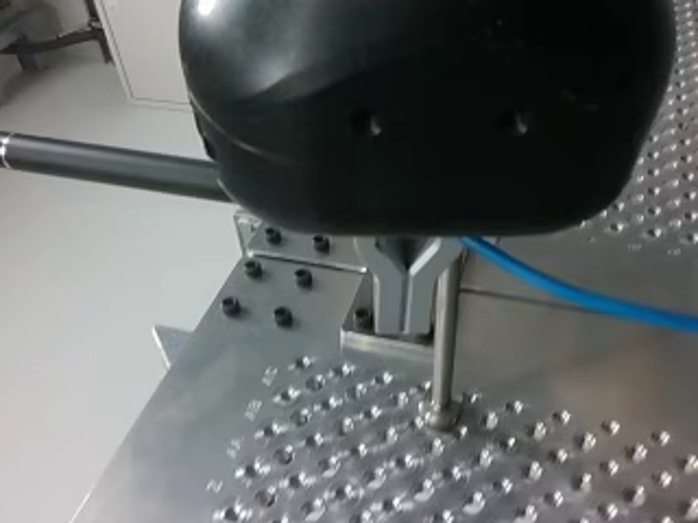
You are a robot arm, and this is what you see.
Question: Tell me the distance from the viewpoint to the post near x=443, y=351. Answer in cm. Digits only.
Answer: 26.4

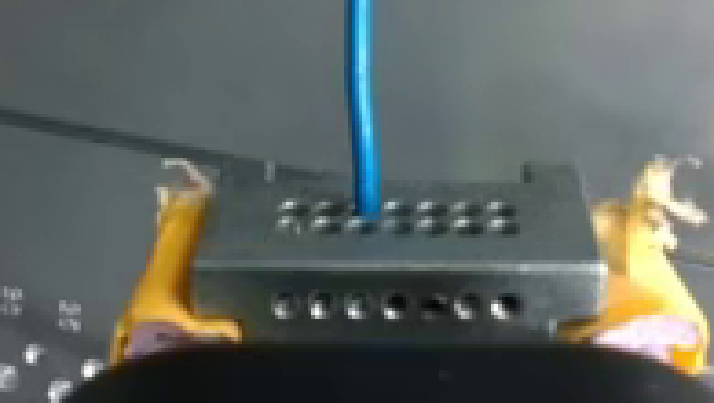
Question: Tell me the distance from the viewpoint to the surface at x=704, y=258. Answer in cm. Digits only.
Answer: 26.0

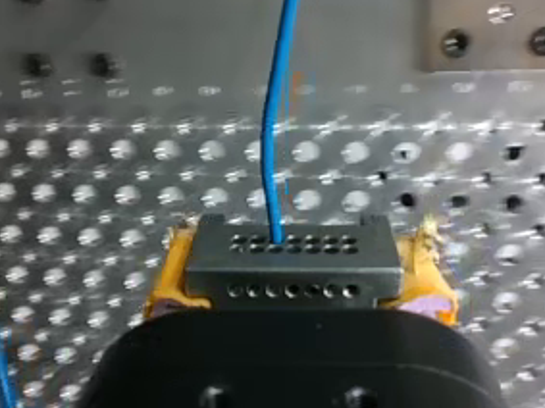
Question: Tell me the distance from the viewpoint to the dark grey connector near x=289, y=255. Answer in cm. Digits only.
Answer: 12.5

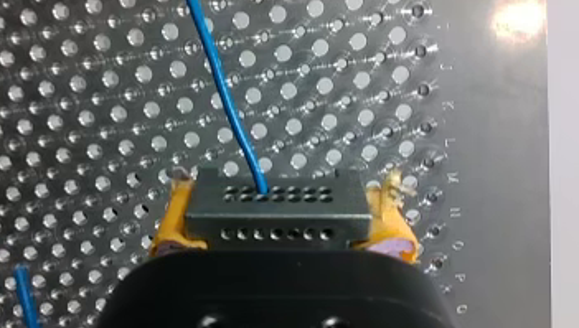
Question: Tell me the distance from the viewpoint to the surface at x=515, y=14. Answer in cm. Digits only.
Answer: 25.2

